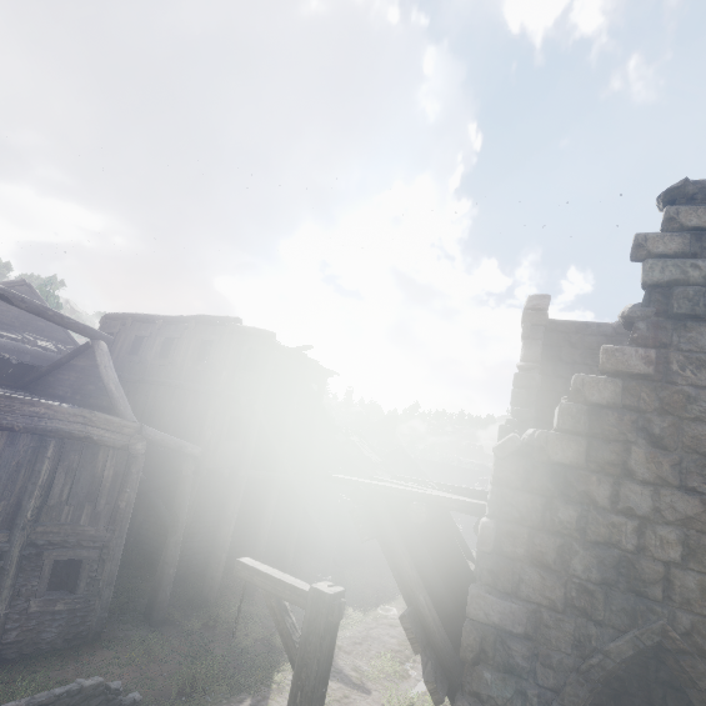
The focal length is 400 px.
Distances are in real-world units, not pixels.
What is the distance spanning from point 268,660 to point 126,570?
22.5ft

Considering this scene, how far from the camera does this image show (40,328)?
86.0 ft

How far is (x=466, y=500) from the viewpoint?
5643 millimetres

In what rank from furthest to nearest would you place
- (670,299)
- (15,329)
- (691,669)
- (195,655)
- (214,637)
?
(15,329), (214,637), (195,655), (670,299), (691,669)

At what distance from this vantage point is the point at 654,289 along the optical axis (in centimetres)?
512

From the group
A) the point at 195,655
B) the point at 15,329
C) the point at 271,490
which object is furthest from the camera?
the point at 15,329

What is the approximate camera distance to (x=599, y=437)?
487 centimetres

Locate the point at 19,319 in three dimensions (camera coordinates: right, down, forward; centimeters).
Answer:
(-2032, -198, 2524)

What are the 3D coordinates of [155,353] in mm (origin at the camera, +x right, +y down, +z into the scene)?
(-8466, 52, 17535)

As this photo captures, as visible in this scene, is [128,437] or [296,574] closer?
[128,437]

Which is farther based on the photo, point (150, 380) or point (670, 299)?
point (150, 380)

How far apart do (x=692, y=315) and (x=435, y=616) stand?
17.0ft

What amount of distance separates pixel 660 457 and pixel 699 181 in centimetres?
376

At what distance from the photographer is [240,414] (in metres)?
16.2

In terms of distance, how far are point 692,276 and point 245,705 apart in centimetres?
1265

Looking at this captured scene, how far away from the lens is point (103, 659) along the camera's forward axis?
10.5 meters

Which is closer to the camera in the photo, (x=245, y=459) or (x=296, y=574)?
(x=245, y=459)

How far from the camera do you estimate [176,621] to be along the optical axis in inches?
528

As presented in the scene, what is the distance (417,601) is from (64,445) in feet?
32.1

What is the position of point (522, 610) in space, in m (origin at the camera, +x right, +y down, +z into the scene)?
(2.04, 3.10, 4.64)

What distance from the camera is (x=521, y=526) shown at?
492cm

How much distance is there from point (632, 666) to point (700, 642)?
235 inches

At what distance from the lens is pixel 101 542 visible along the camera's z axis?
11.3 m
